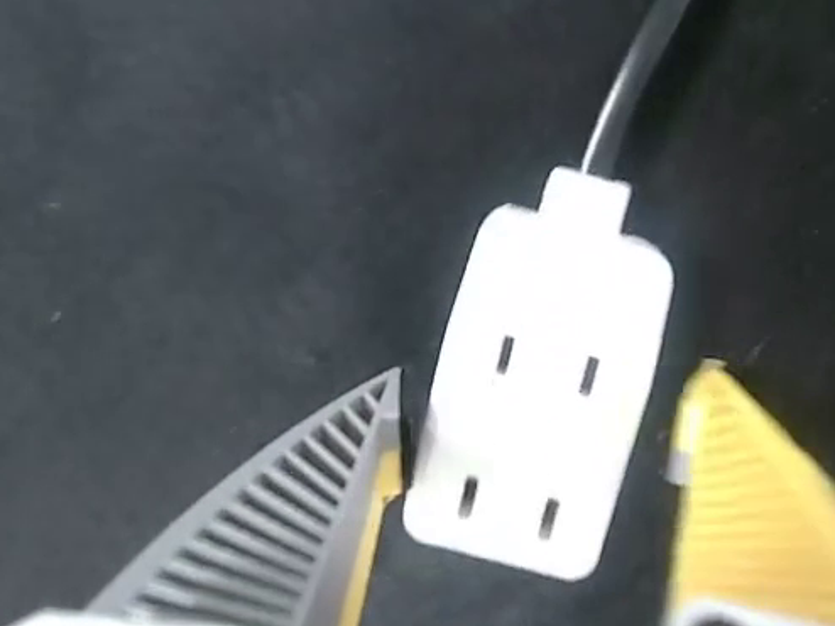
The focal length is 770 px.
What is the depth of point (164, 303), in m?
0.131
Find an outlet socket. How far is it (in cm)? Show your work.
Position in the image: (543, 386)
Edges: (494, 561), (596, 177)
Span in pixels = √((596 - 494)² + (561 - 177)²) = 397 px
Real span ≈ 5.6 cm
Distance = focal length × real span / span in pixels = 770 × 5.6 / 397 = 10.9 cm
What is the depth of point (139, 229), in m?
0.130
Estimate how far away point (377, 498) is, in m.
0.104
